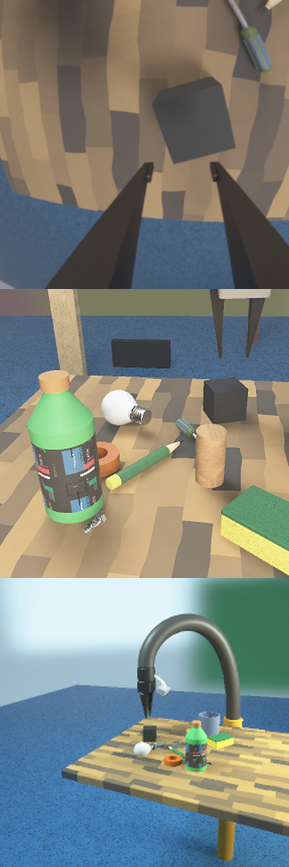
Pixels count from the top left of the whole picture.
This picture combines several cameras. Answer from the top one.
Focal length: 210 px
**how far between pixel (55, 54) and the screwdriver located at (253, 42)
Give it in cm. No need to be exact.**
20 centimeters

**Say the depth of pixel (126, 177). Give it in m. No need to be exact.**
Roughly 0.26 meters from the viewpoint.

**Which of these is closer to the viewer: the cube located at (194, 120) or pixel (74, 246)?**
Closer: the cube located at (194, 120)

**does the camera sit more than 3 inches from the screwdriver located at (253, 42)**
Yes.

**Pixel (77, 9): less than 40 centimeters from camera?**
Yes.

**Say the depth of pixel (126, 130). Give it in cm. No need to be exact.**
Depth: 23 centimeters.

